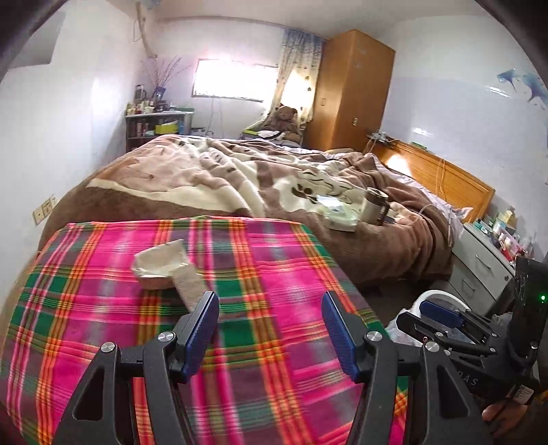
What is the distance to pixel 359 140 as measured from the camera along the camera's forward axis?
1882 mm

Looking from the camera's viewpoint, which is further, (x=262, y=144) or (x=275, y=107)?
(x=275, y=107)

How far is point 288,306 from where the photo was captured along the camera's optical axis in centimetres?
27.5

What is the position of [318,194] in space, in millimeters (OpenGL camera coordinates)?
(188, 188, -831)

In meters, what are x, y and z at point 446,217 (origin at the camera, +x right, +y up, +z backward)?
(0.883, 0.115, -0.792)

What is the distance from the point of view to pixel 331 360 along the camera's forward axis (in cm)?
21.3

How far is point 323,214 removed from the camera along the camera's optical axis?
66.0 cm

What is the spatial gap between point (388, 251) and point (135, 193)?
82.4 cm

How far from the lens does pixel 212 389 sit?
0.542 feet

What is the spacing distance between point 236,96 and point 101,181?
7.412ft

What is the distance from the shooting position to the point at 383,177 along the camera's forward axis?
1.221 metres

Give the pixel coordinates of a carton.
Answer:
(186,282)

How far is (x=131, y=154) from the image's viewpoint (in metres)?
0.770

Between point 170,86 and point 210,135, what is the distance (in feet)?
2.868

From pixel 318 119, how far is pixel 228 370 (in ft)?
8.265

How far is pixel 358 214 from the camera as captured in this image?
0.793 metres

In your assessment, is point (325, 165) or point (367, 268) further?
point (325, 165)
